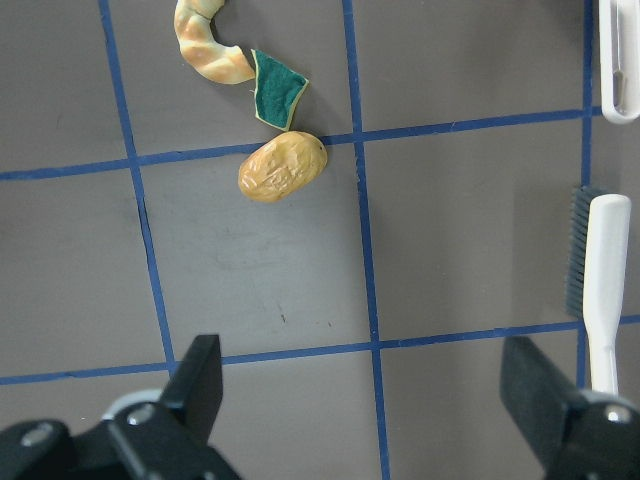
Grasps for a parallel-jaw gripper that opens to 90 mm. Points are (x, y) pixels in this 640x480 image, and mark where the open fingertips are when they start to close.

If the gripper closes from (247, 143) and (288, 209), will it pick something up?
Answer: Yes

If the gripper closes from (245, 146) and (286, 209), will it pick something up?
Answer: Yes

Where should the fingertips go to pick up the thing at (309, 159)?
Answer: [[263, 135], [302, 198]]

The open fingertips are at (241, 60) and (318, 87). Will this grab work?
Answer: Yes

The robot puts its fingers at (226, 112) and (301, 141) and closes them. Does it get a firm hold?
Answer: No

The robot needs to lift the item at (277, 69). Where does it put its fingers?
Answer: [[248, 127], [307, 62]]

